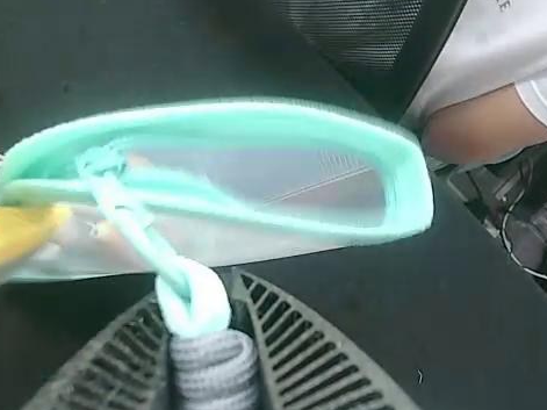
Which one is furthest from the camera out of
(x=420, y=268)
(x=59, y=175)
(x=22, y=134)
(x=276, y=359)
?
(x=420, y=268)

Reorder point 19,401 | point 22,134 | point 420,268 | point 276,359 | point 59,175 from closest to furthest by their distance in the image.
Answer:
point 276,359
point 59,175
point 19,401
point 22,134
point 420,268

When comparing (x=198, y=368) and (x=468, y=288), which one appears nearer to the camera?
(x=198, y=368)

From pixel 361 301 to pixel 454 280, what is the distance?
0.10 metres

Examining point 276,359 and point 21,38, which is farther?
point 21,38

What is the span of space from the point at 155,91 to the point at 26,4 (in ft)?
0.39

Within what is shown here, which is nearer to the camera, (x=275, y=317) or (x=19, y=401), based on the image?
(x=275, y=317)

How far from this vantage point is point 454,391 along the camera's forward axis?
1.279 ft

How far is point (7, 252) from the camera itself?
0.422 ft

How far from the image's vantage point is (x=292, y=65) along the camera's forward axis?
50.3 cm

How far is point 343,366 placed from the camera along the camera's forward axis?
0.10m

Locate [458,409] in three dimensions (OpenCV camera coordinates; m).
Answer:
(0.132, 0.147, 0.383)

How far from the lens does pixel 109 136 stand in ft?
0.44

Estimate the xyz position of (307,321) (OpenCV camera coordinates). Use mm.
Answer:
(7, 24, 111)

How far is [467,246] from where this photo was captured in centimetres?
47.5

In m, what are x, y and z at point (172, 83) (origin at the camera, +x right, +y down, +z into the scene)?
(-0.082, -0.099, 0.429)

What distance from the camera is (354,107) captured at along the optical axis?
510 millimetres

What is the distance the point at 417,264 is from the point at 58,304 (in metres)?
0.28

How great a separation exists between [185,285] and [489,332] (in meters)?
0.38

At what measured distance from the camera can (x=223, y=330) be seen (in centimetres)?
10.9

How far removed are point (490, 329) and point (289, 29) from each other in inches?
13.10

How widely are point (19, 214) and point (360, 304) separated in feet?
0.97

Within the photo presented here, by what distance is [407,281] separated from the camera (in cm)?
42.5
